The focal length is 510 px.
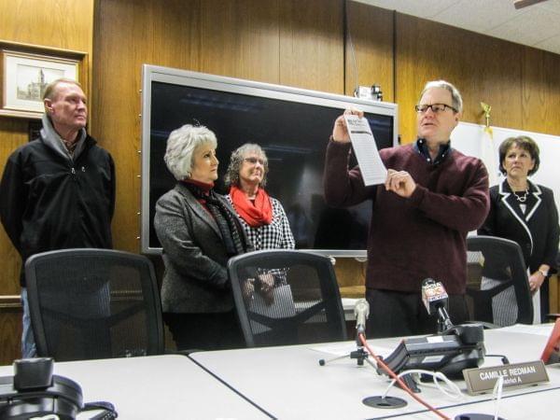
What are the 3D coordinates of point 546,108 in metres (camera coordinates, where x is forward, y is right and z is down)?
(4.64, 2.40, -0.91)

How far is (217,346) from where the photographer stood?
2.02m

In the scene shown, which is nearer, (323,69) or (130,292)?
(130,292)

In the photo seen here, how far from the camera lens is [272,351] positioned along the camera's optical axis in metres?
1.33

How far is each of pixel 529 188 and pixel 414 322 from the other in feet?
5.80

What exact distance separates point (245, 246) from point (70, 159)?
874 millimetres

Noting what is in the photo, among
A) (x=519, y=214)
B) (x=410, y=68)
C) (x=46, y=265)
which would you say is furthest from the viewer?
(x=410, y=68)

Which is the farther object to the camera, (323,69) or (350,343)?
(323,69)

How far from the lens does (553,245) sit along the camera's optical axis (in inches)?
120

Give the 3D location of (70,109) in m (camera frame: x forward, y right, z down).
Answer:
(2.33, -0.95, -0.45)

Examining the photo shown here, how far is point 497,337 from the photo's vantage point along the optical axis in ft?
5.13

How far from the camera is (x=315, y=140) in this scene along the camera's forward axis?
3.28 m

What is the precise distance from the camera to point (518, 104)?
446 cm

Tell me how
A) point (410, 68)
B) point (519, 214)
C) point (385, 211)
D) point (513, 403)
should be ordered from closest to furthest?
point (513, 403) < point (385, 211) < point (519, 214) < point (410, 68)

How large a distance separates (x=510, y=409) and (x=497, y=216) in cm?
240

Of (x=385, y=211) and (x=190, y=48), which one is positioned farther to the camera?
(x=190, y=48)

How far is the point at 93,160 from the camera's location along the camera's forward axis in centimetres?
240

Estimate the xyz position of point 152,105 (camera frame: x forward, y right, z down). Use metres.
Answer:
(2.77, -0.69, -0.57)

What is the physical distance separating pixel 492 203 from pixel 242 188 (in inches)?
59.0

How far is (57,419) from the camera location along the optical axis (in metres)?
0.62

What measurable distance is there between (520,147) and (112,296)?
2.51 metres

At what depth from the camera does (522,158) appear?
3.01m

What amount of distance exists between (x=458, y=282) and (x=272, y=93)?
1757mm
